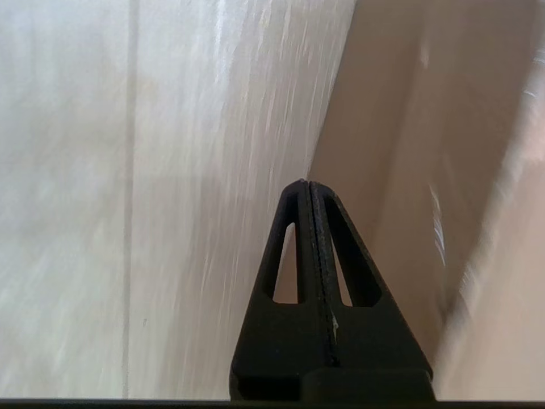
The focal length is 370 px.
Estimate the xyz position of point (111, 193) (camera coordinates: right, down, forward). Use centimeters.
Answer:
(-10.2, -0.7, 23.3)

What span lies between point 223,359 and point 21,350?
0.496 ft

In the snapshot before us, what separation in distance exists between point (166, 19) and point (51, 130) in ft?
0.296

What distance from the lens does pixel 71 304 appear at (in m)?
0.249

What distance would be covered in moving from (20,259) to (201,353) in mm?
156

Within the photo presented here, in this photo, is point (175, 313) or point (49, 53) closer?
point (49, 53)

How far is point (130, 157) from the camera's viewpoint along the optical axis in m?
0.230

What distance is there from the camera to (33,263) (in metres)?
0.230

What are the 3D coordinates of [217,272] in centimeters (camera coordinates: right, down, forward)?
(-4.2, 5.3, 28.5)

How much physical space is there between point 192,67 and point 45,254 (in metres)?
0.148

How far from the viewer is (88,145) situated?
218 millimetres

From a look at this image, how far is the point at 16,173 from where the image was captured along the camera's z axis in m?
0.209

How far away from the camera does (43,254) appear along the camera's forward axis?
0.231m

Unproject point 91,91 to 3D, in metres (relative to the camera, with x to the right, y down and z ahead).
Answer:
(-0.102, -0.064, 0.209)

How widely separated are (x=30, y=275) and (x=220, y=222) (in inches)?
4.92

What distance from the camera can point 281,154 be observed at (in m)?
0.264

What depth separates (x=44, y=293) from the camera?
0.786 feet

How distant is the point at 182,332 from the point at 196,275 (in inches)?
2.07

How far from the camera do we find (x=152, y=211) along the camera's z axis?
9.77 inches
